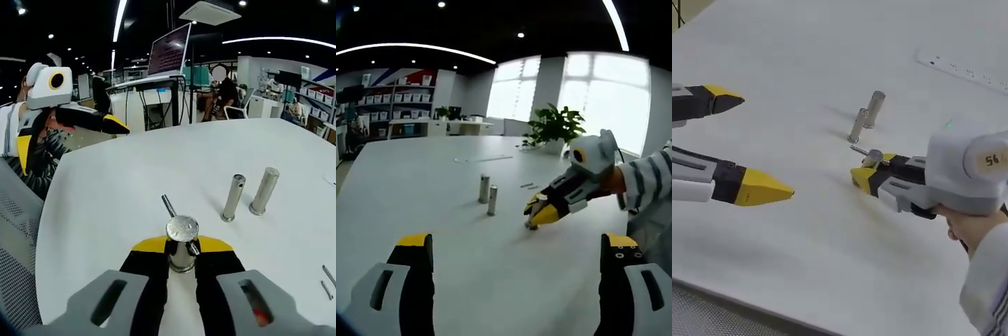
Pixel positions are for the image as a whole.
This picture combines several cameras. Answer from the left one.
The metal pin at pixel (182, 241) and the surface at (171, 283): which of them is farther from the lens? the surface at (171, 283)
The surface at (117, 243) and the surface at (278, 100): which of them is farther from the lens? the surface at (278, 100)
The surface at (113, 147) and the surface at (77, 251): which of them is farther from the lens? the surface at (113, 147)
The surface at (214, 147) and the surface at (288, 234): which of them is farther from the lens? the surface at (214, 147)
